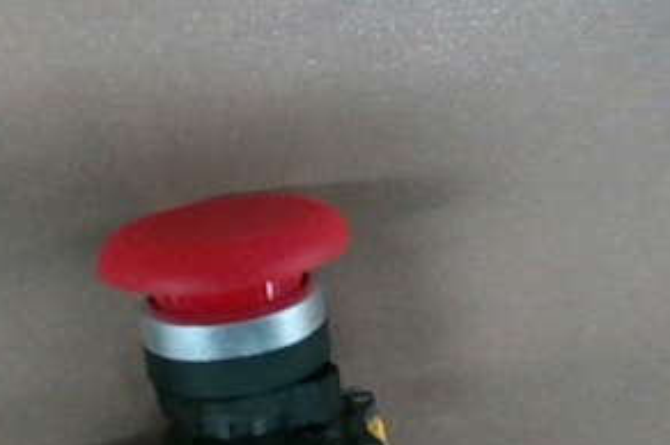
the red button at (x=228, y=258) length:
0.039 meters.
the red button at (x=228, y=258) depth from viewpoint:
0.137 meters.
